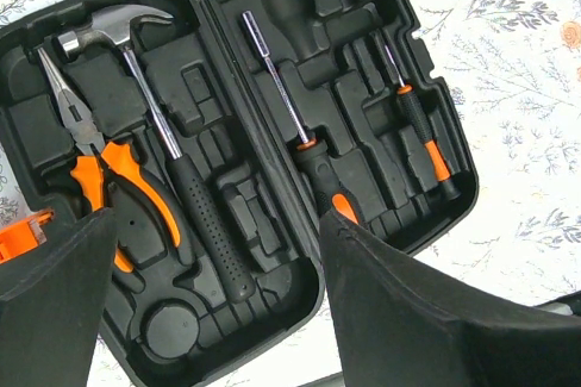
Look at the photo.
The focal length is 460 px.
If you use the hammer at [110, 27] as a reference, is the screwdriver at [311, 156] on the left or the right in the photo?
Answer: right
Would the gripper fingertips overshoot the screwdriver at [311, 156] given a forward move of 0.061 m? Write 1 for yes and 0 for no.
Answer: 0
